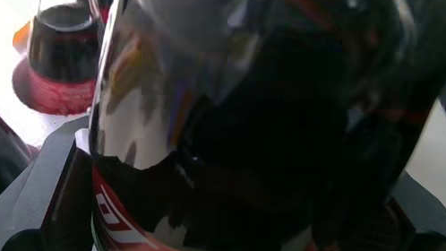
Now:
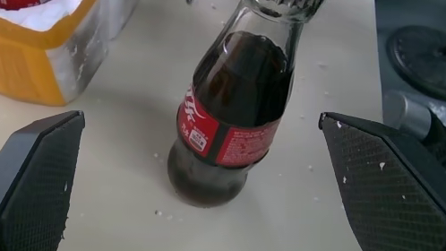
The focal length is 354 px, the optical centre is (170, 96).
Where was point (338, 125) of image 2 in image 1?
on the gripper
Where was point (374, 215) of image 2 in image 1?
on the gripper
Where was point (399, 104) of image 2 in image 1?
out of view
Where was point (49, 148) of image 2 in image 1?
on the gripper
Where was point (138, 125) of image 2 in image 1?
out of view
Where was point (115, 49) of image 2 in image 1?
out of view
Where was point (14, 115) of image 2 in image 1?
out of view
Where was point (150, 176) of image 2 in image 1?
out of view
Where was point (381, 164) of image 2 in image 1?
on the gripper
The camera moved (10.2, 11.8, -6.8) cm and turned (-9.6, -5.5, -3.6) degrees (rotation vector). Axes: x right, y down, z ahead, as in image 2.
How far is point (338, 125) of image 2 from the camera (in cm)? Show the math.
Match in image 1: it moves with the camera, so can't triangulate
Estimated depth ≈ 9.3 cm
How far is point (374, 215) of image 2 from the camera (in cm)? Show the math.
Match in image 1: it moves with the camera, so can't triangulate
Estimated depth ≈ 7.6 cm
